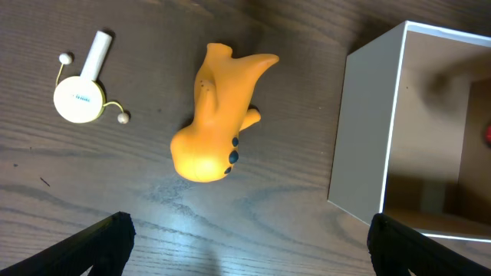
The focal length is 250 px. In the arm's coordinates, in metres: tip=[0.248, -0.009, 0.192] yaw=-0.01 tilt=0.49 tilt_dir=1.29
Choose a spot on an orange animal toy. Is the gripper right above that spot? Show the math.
Orange animal toy: pixel (205, 142)
Where the gripper would land: (224, 174)
Error right in the picture ~ -0.018 m
Error up in the picture ~ 0.032 m
Picture right, in the arm's axes = (cos(yaw), sin(yaw)) = (cos(-0.01), sin(-0.01)) = (1.000, -0.010)
Picture up, in the arm's axes = (-sin(yaw), cos(yaw)) = (0.010, 1.000)
Move = error right * picture right + error up * picture up = -0.018 * (1.000, -0.010) + 0.032 * (0.010, 1.000) = (-0.018, 0.032) m
Target = tip + move = (0.248, -0.009) + (-0.018, 0.032) = (0.230, 0.023) m
Length of the move = sqrt((-0.018)**2 + 0.032**2) = 0.037 m
Lined up (within 0.02 m)? 0.037 >= 0.02, so no
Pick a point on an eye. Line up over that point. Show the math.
Eye: pixel (234, 154)
Where the gripper would land: (224, 174)
Error right in the picture ~ 0.010 m
Error up in the picture ~ 0.020 m
Picture right, in the arm's axes = (cos(yaw), sin(yaw)) = (cos(-0.01), sin(-0.01)) = (1.000, -0.010)
Picture up, in the arm's axes = (-sin(yaw), cos(yaw)) = (0.010, 1.000)
Move = error right * picture right + error up * picture up = 0.010 * (1.000, -0.010) + 0.020 * (0.010, 1.000) = (0.010, 0.020) m
Target = tip + move = (0.248, -0.009) + (0.010, 0.020) = (0.258, 0.011) m
Length of the move = sqrt(0.010**2 + 0.020**2) = 0.022 m
Lined up already (within 0.02 m)? 0.022 >= 0.02, so no
